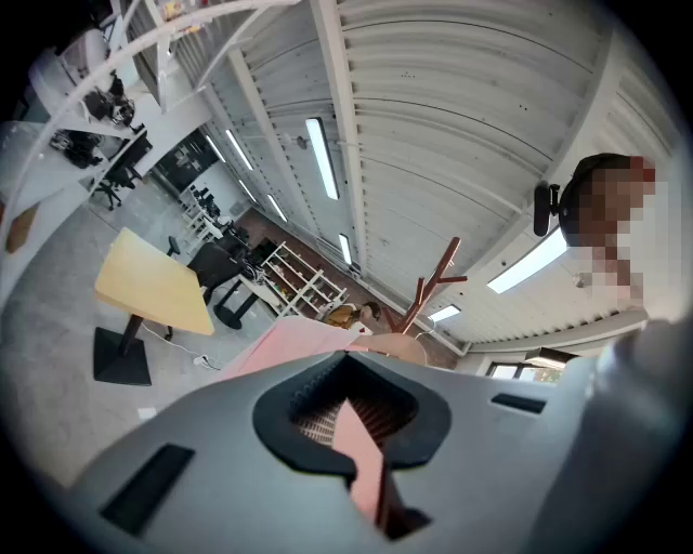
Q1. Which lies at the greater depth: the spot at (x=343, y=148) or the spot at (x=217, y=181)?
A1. The spot at (x=217, y=181)

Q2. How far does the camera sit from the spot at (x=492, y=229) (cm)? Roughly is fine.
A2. 137 cm

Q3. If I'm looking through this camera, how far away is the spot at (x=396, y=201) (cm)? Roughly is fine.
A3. 210 cm

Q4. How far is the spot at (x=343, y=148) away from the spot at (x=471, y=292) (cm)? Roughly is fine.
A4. 292 cm

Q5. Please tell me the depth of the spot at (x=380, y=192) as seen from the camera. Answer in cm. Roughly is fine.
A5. 216 cm

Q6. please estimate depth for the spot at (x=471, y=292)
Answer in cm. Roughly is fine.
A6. 240 cm

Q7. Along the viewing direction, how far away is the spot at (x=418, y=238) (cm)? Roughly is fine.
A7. 241 cm

